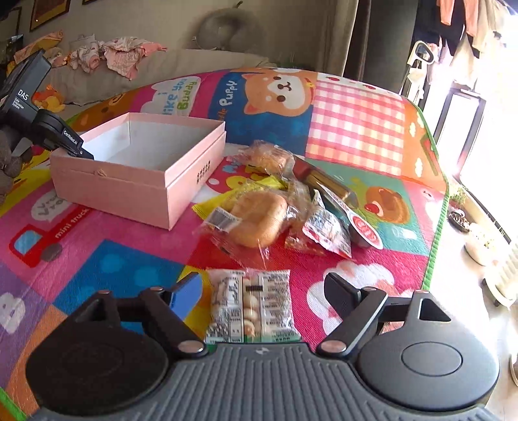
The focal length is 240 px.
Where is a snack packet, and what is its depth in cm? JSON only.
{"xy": [263, 155], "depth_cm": 34.2}
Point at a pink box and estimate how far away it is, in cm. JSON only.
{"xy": [153, 161], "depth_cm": 35.5}
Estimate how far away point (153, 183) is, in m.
0.208
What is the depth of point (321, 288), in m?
0.217
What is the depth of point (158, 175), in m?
0.204
